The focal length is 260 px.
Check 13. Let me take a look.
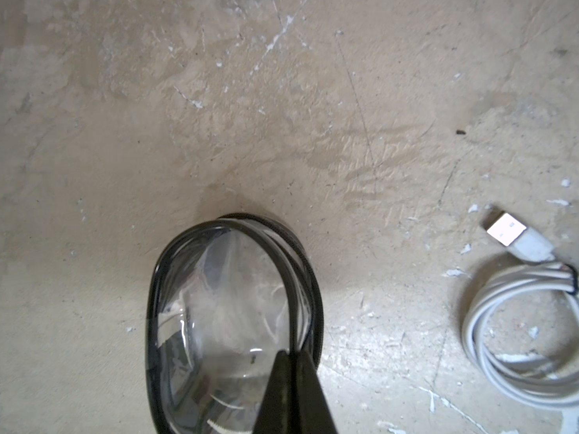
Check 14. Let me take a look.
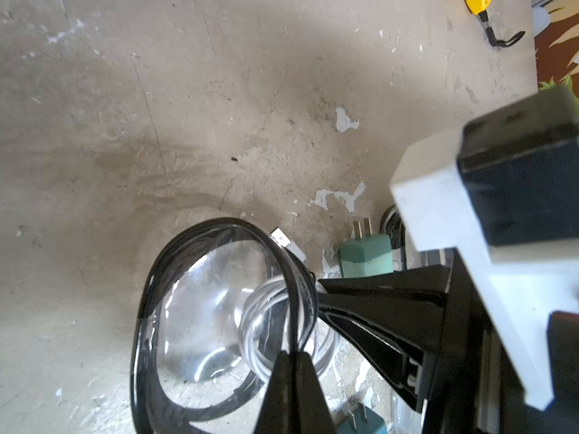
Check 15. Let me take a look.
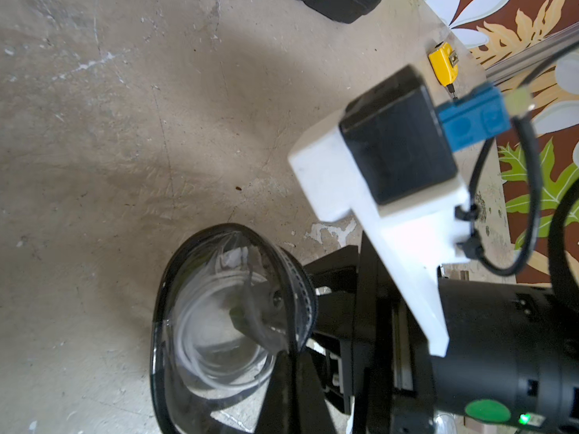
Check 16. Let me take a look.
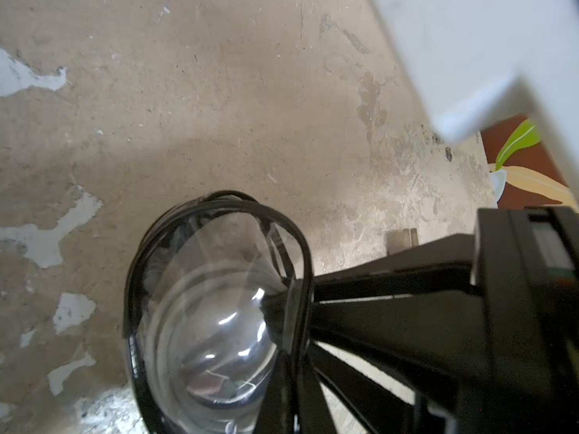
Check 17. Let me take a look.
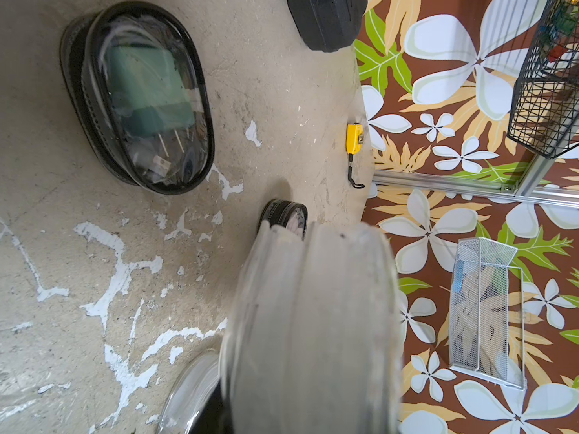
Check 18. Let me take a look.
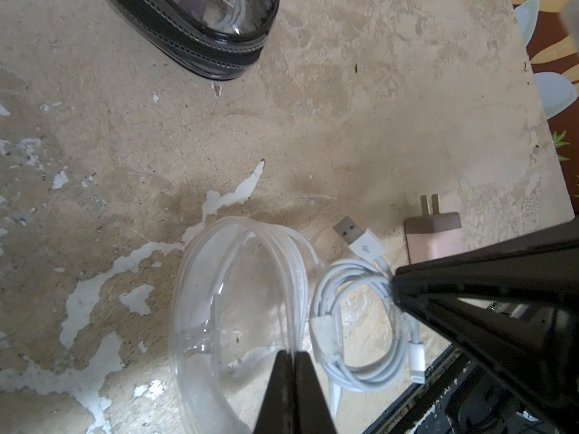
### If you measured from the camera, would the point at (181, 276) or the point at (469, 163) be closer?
point at (181, 276)

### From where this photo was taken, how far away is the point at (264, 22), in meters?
0.152

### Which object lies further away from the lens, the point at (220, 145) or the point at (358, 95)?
point at (358, 95)

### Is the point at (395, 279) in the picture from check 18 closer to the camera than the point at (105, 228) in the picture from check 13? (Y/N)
Y.

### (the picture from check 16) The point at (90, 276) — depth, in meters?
0.118

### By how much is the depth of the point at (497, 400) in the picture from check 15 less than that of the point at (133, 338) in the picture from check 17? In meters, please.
0.114

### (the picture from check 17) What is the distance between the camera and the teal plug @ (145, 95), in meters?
0.158

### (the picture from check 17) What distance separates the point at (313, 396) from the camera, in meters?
0.060

